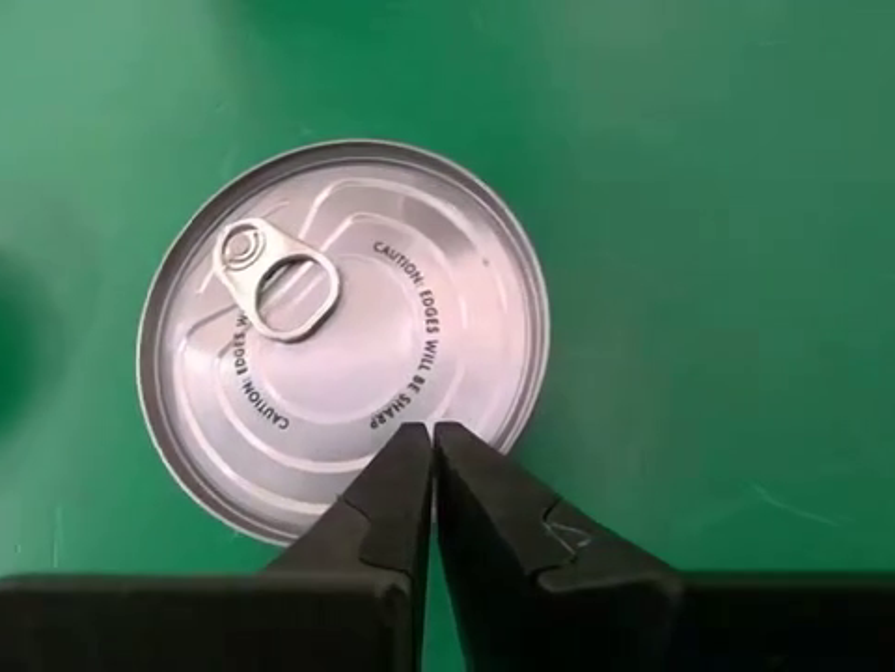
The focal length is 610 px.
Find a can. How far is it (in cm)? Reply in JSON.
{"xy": [344, 323], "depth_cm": 11.9}
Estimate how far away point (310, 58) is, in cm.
18.1
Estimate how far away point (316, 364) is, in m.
0.118
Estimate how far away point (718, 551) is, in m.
0.124
